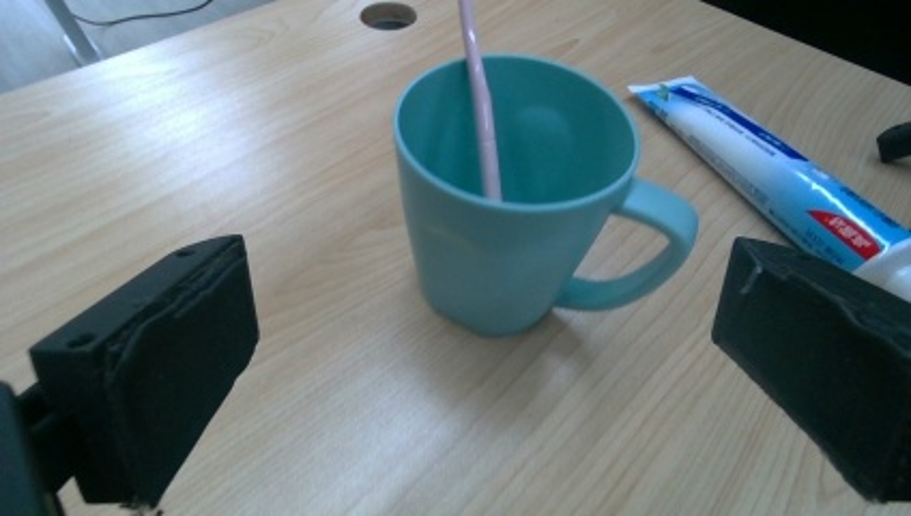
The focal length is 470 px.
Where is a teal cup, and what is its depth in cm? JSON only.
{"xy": [497, 250], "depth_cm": 16.0}
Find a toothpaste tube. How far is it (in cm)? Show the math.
Position in the image: (815, 209)
Opposite edges: (758, 209), (798, 153)
Size in pixels = sqrt((798 - 758)^2 + (209 - 153)^2) = 69 px
Actual size ≈ 3.8 cm
Distance from the camera = focal length * actual size / size in pixels = 470 * 3.8 / 69 = 25.9 cm
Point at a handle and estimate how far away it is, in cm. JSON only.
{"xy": [654, 207], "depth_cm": 15.7}
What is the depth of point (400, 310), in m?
0.233
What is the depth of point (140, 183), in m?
0.276
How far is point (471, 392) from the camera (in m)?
0.210
